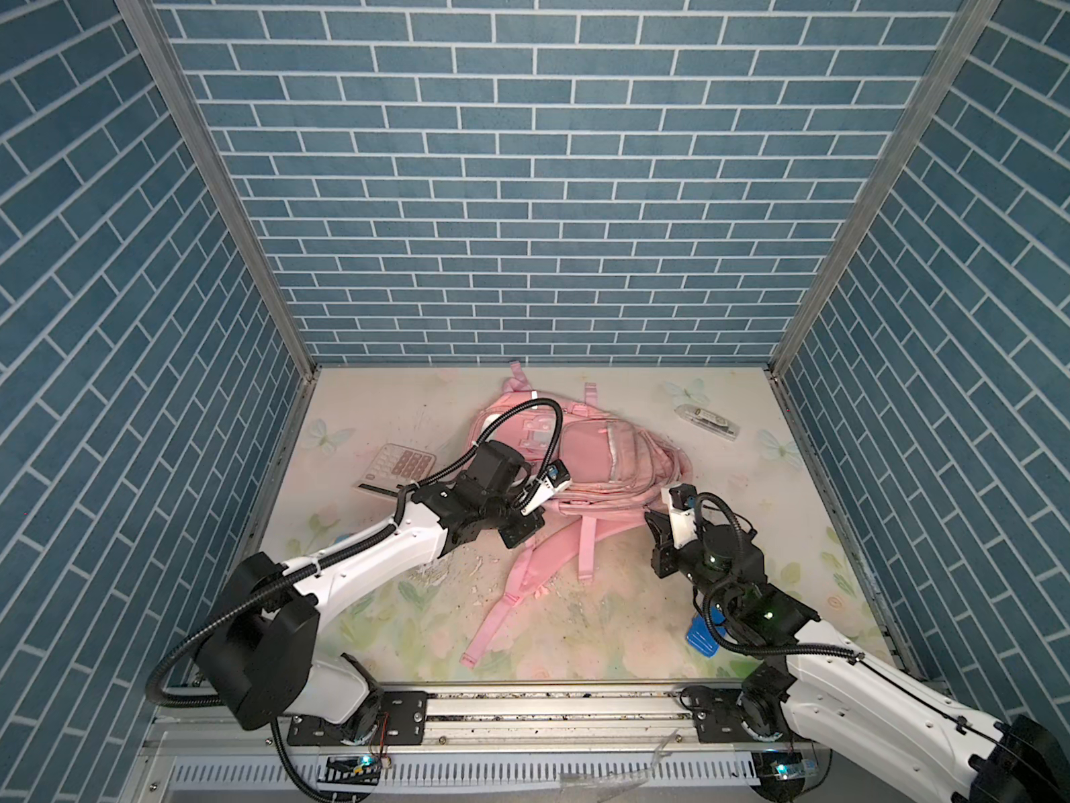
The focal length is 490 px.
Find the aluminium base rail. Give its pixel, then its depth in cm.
(459, 725), 75.1 cm
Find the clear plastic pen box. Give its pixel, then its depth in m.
(714, 423), 1.114 m
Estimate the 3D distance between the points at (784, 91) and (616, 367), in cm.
65.0
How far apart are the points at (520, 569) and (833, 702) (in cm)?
47.6
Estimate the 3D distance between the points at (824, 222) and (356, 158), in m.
0.907
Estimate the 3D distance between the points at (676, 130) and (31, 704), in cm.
118.9
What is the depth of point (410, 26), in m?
0.734
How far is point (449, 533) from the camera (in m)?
0.596
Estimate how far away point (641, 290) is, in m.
1.101
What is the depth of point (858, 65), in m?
0.778
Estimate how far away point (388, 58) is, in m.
0.764
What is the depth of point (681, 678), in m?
0.798
